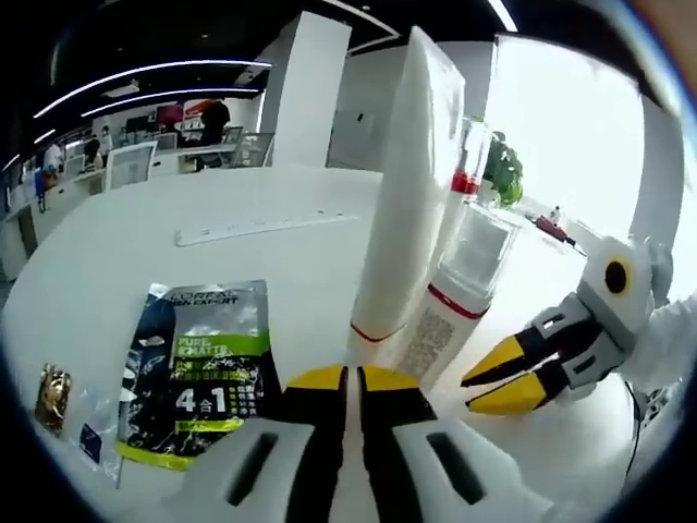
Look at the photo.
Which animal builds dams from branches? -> The beaver
Tell which is farther away: the spot seen at (196,371) or the spot at pixel (187,124). -> the spot at pixel (187,124)
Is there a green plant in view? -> Yes, there is a leafy green plant in the background near the bright window.
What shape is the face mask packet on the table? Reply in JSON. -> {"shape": "rectangular"}
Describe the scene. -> A gripper with yellow-tipped black fingers is held over a white table, with a second similar gripper at the right. On the table are a L'Oreal packet, white containers with red bands, and a few small wrapped items. Behind it is an office with desks, people, strip lights and a bright window.
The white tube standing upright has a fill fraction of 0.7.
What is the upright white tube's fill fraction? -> The upright white tube's fill fraction is 0.7.
The spot at pixel (476,293) vs the spot at pixel (259,265): is the first one nearer the camera? -> yes
